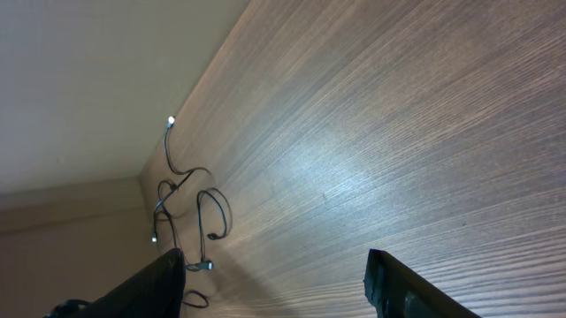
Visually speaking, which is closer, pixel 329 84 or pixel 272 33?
pixel 329 84

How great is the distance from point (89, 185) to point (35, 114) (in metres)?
0.411

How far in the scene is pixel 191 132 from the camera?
72.3 centimetres

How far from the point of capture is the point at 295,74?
1.534 feet

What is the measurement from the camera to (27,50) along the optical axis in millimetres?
445

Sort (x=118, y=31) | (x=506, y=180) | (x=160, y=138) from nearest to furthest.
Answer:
(x=506, y=180), (x=118, y=31), (x=160, y=138)

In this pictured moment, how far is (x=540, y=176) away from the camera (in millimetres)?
271

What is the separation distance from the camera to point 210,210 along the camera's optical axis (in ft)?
2.296

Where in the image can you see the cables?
(199, 214)

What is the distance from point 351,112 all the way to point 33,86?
1.819 ft

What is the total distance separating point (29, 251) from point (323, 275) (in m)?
0.807

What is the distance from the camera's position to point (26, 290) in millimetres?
734

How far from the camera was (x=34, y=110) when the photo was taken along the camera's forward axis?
0.556 metres

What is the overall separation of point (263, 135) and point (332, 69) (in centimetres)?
18.2

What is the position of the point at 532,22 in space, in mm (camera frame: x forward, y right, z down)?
(264, 235, -126)

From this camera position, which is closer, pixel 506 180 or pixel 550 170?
pixel 550 170

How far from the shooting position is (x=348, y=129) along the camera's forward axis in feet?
1.344

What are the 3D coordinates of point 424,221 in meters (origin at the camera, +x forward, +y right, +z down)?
(0.349, 0.177, 0.077)
